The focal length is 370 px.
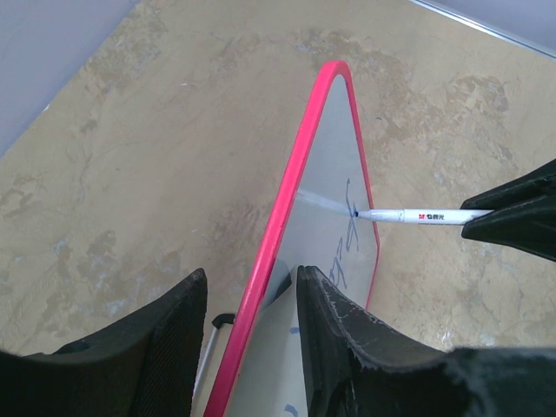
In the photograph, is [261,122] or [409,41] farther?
[409,41]

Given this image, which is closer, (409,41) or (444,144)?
(444,144)

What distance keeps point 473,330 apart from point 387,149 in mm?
230

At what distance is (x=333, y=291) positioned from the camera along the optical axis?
0.389ft

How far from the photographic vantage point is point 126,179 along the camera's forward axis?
18.06 inches

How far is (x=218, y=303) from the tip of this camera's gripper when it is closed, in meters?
0.280

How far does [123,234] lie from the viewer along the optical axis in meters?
0.436

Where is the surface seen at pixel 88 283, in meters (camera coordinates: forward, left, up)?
(0.417, 0.214, -0.085)

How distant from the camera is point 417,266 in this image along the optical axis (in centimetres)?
42.4

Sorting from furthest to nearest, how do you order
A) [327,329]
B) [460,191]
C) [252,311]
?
[460,191] > [252,311] > [327,329]

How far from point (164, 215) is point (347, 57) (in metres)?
0.326

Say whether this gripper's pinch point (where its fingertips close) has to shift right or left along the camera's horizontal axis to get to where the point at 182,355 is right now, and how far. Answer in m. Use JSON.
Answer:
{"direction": "left", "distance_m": 0.019}

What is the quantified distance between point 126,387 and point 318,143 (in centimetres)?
10.8

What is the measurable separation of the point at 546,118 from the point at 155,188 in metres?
0.512

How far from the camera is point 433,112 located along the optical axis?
49.0cm

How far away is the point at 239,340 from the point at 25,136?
0.502 metres

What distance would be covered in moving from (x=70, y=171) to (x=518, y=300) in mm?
549

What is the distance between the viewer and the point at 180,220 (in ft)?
1.448

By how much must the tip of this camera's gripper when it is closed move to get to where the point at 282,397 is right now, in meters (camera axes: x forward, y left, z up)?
(0.016, -0.010, -0.058)

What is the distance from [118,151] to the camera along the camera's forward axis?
1.544 feet

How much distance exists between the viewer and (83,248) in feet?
1.412

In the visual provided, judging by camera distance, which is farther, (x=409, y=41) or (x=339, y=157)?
(x=409, y=41)

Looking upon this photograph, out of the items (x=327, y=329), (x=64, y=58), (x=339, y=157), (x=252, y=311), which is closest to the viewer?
(x=327, y=329)

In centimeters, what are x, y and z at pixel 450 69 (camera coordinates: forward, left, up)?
(51.2, -23.8, 19.1)

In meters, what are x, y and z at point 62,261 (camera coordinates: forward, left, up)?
(0.425, 0.247, -0.061)

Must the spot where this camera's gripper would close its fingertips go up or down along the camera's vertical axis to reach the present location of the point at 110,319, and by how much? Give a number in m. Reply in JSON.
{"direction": "down", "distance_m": 0.095}

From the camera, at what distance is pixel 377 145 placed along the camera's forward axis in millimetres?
474
